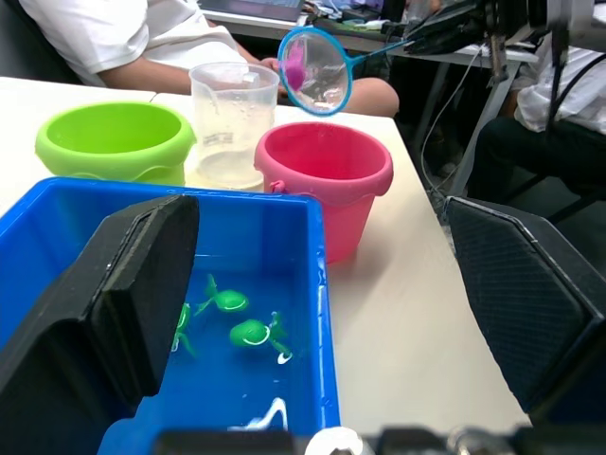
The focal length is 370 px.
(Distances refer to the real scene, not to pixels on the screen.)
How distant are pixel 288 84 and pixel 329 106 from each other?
4.8cm

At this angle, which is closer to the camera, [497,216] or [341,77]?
[497,216]

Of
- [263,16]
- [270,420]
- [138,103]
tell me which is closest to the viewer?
[270,420]

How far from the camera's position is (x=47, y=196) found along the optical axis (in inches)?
9.63

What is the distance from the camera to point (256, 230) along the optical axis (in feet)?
0.903

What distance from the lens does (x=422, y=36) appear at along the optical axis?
1.157 ft

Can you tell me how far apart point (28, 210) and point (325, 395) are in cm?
21.1

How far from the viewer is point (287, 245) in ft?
0.924

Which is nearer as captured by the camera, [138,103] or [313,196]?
[313,196]

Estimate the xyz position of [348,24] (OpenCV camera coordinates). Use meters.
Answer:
(0.138, -0.564, 1.039)

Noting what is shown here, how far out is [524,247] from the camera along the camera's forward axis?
67 millimetres

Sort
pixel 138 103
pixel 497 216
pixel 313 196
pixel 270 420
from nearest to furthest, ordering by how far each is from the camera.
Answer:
pixel 497 216
pixel 270 420
pixel 313 196
pixel 138 103

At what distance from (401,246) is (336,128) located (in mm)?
133

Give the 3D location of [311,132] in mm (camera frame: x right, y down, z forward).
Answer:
(10, -89, 360)

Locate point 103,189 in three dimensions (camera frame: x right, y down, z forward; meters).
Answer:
(-0.138, -0.024, 0.257)

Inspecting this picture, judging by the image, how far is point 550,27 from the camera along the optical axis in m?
0.304

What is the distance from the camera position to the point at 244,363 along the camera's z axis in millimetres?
232

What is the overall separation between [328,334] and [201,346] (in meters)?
0.097

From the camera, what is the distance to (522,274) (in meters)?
0.067

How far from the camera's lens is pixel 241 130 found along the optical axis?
39.0 centimetres

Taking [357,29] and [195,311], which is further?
[357,29]

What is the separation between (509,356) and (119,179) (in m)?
0.274

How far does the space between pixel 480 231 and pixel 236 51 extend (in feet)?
3.258
